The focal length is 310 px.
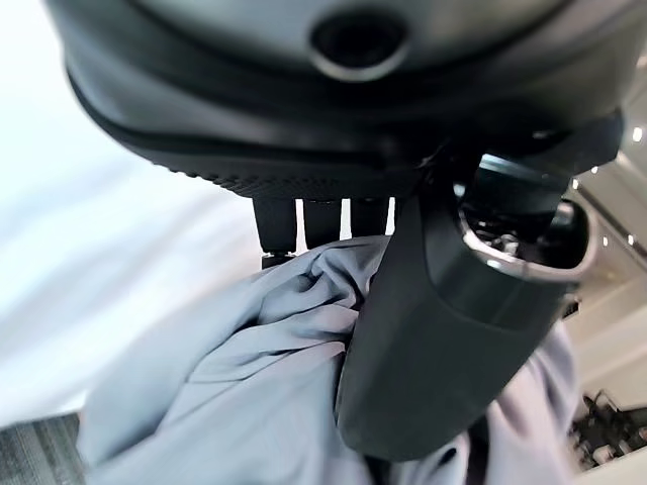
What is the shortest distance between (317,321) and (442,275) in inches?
2.48

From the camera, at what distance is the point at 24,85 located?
5.63 inches

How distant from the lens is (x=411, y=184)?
0.241 ft

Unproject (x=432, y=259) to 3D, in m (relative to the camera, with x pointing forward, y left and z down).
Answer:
(0.063, -0.019, 0.001)

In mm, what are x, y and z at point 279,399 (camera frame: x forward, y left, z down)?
(111, 21, 53)

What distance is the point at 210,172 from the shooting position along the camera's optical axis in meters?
0.070

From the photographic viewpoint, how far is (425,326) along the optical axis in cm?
6.9

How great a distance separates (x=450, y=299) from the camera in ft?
0.198

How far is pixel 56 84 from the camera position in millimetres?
151

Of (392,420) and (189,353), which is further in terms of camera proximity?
(189,353)

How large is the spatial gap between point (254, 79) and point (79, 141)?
0.168 m

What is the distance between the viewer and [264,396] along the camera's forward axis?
112mm

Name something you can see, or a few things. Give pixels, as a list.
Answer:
- grey cloth (252, 385)

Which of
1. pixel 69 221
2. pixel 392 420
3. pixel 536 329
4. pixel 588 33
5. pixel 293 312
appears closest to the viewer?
pixel 588 33

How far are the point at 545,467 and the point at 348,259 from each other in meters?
0.090

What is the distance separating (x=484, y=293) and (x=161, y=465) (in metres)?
0.127

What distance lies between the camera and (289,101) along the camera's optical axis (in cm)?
5.2

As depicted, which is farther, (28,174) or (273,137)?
(28,174)
